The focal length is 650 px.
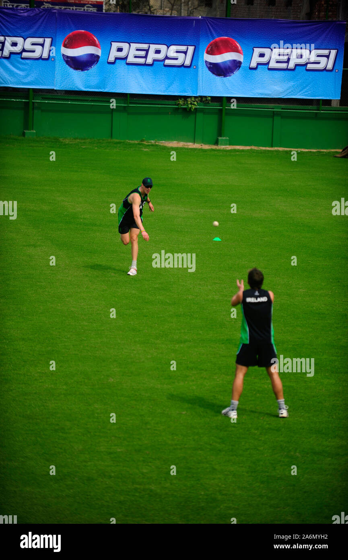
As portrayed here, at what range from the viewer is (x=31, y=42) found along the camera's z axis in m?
27.4

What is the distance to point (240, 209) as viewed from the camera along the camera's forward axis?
66.2 feet

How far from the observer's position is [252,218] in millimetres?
19281

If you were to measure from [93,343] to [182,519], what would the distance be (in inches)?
173

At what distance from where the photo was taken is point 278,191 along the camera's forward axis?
2273cm

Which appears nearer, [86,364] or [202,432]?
[202,432]

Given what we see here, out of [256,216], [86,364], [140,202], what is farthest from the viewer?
[256,216]

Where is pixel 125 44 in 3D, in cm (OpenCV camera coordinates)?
(-212, -1026, 2809)

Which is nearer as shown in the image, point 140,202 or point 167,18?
point 140,202

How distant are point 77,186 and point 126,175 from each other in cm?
212

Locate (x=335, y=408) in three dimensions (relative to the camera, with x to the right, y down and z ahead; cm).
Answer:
(211, 168, 842)

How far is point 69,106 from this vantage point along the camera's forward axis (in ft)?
94.2

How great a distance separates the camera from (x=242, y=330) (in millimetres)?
7648

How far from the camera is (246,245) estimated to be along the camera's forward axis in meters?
16.4

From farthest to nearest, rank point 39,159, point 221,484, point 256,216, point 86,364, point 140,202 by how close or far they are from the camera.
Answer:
1. point 39,159
2. point 256,216
3. point 140,202
4. point 86,364
5. point 221,484

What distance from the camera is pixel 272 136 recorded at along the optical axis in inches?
1187

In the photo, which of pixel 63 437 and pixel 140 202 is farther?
pixel 140 202

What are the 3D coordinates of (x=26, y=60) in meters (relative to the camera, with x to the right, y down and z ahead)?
(-6.29, -9.37, 27.55)

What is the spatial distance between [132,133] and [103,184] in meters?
8.11

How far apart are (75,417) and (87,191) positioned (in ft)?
47.1

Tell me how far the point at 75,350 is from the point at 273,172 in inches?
685

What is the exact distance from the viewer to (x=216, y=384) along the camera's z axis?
8844mm

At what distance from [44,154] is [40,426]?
65.4ft
